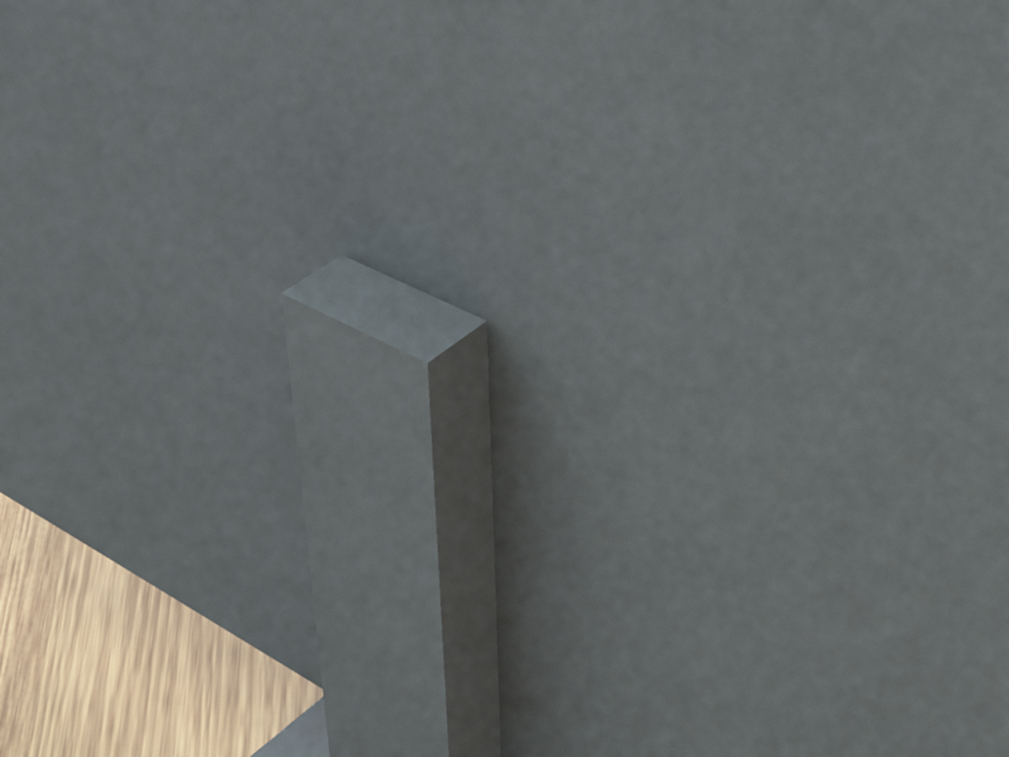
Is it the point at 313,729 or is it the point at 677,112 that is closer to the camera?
the point at 677,112

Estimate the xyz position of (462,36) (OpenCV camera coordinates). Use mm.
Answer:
(-11, -87, 515)

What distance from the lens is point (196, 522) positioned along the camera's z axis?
28.49 inches

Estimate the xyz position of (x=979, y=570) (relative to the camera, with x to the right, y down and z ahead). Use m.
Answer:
(0.114, 0.046, 0.488)

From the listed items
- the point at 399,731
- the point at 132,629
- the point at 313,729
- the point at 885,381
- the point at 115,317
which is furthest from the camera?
the point at 132,629

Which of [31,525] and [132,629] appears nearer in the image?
[132,629]

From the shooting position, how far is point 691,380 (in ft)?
1.711

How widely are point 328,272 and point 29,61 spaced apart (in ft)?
0.465

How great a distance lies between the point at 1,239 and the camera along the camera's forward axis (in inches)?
28.20

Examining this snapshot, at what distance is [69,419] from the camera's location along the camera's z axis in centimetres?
74.8

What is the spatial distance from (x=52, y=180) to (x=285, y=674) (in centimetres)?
26.2

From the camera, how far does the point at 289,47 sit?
562 millimetres

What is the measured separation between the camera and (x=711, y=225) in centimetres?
49.0

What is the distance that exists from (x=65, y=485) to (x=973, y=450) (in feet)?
1.352

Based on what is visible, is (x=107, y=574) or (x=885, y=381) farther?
(x=107, y=574)

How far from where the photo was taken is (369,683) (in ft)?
2.121

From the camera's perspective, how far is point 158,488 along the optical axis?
730 mm

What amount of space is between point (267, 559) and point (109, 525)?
0.093 m

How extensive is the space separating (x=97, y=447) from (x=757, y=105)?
360 millimetres

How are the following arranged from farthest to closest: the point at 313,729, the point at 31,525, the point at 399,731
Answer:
the point at 31,525
the point at 313,729
the point at 399,731

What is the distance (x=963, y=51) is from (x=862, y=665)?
0.181 m

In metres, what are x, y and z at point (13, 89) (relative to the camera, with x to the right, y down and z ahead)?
(-0.161, -0.095, 0.664)

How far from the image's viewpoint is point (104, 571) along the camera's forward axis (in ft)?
2.956
